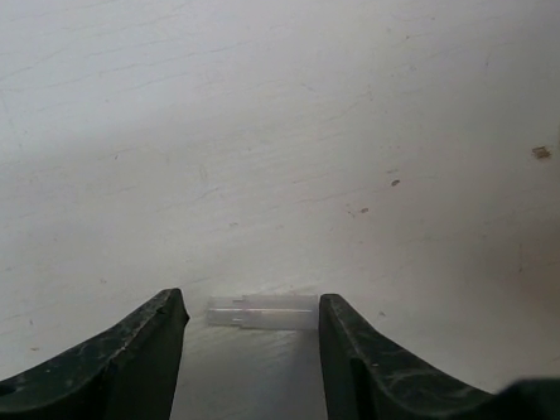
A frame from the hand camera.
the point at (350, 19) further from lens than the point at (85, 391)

Yes.

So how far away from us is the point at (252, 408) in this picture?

142 mm.

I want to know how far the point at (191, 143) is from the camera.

169 mm.

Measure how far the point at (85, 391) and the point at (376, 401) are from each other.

44 mm.

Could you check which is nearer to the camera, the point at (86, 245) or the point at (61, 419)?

The point at (61, 419).

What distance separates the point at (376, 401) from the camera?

71 mm.

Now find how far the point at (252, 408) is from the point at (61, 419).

89 mm.

